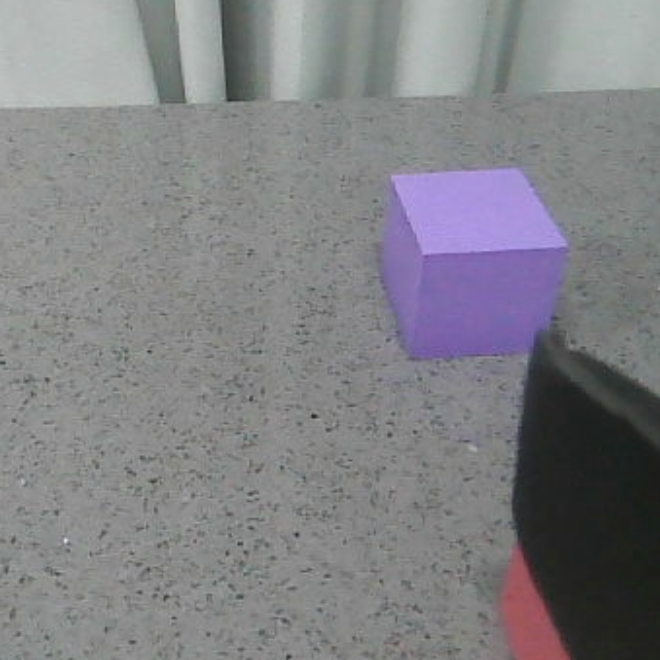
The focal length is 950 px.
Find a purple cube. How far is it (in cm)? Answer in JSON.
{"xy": [477, 261], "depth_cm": 39.3}
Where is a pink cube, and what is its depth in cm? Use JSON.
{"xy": [538, 645], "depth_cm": 29.3}
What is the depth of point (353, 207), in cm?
52.3
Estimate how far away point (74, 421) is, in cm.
40.0
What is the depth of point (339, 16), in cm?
63.0
